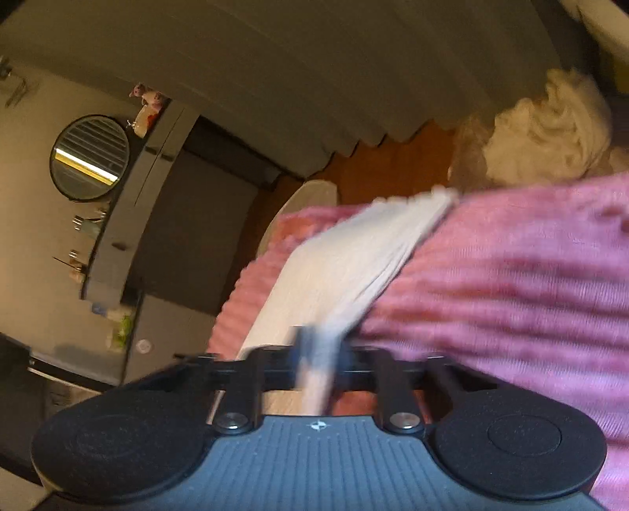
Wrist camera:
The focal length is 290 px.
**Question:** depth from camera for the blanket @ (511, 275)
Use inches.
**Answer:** approx. 4.1 in

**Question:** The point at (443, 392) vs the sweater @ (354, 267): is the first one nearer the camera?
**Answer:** yes

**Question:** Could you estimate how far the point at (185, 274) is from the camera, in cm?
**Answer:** approx. 135.0 cm

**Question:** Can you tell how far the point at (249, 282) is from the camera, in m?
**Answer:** approx. 0.267 m

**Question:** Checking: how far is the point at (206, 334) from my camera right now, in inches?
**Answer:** approx. 40.5 in

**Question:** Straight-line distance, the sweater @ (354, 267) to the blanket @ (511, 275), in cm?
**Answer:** approx. 8.4 cm

